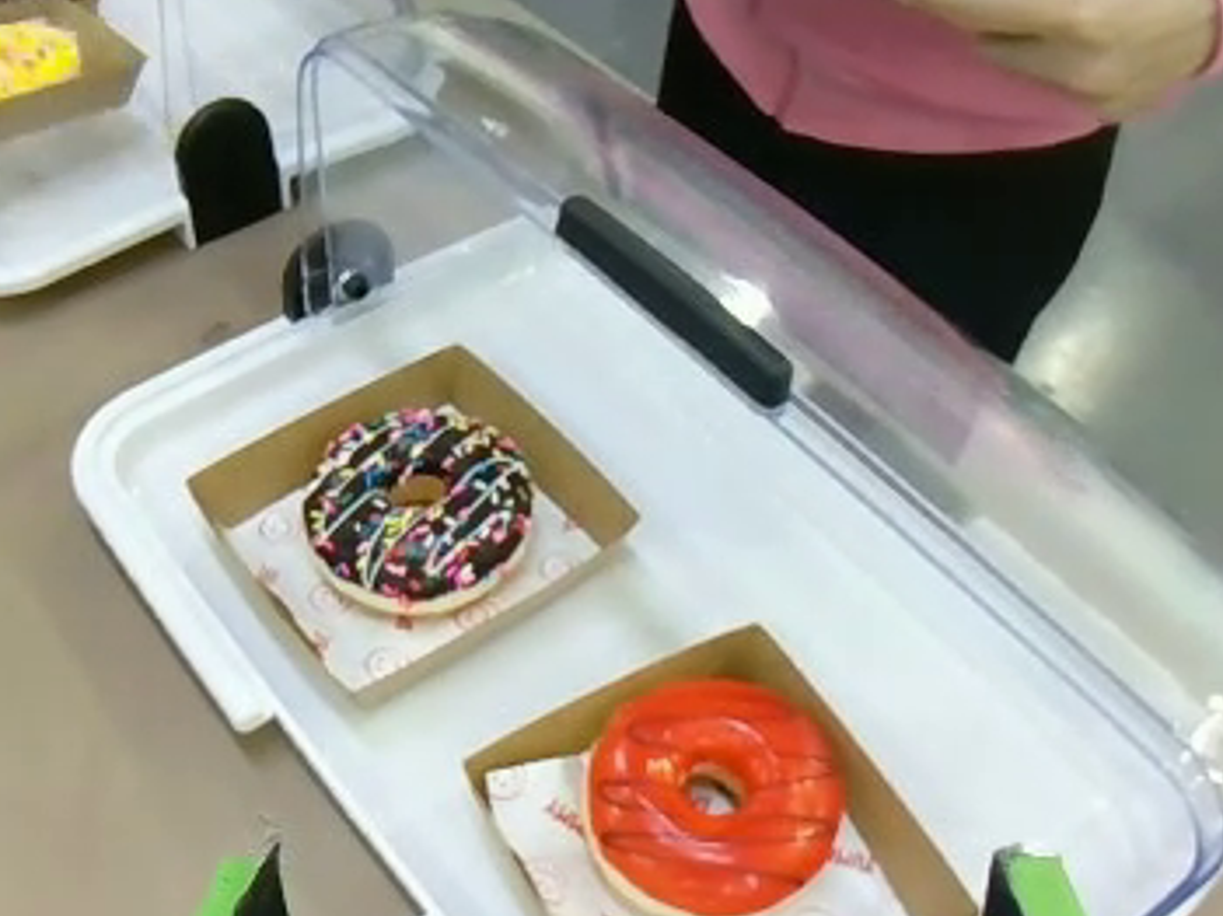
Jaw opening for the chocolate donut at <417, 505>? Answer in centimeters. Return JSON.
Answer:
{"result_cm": 9.1}
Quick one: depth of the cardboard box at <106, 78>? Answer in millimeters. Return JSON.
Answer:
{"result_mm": 640}
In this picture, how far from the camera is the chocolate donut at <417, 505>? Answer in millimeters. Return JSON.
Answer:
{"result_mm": 502}
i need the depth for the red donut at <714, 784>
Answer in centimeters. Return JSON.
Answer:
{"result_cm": 44.4}
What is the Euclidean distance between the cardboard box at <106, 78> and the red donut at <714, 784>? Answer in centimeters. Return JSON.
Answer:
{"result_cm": 50.8}
